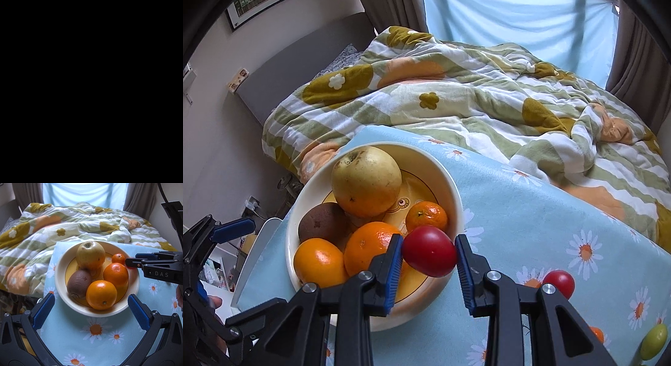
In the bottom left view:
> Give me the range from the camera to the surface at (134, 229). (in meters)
The range from the camera to the surface at (134, 229) is 0.71 m.
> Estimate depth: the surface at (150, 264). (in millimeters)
The surface at (150, 264) sits 115 mm from the camera.
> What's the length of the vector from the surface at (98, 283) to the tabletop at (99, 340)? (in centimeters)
The distance separating the surface at (98, 283) and the tabletop at (99, 340) is roughly 13 cm.
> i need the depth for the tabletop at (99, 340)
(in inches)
In this image, the depth of the tabletop at (99, 340) is roughly 6 in.
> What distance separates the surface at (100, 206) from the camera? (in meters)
From where the picture was taken, the surface at (100, 206) is about 1.07 m away.
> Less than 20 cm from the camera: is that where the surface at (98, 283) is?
yes
